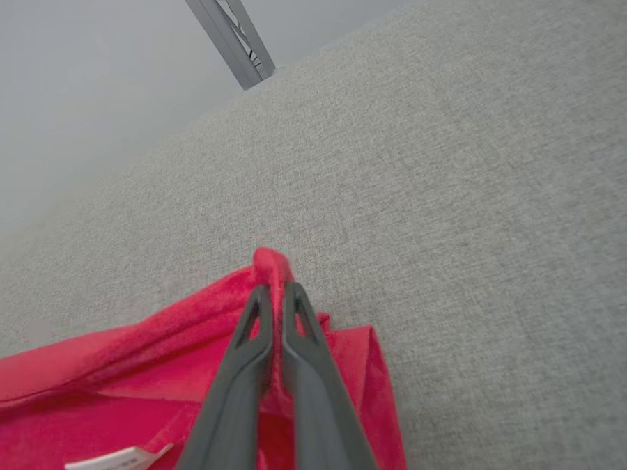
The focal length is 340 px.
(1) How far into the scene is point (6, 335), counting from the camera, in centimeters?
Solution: Approximately 23.7 cm.
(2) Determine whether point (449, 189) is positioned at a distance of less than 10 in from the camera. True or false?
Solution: True
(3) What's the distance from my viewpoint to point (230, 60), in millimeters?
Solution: Depth: 566 mm.
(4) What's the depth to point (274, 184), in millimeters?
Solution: Around 206 mm.
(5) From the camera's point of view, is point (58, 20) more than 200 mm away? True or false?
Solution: True
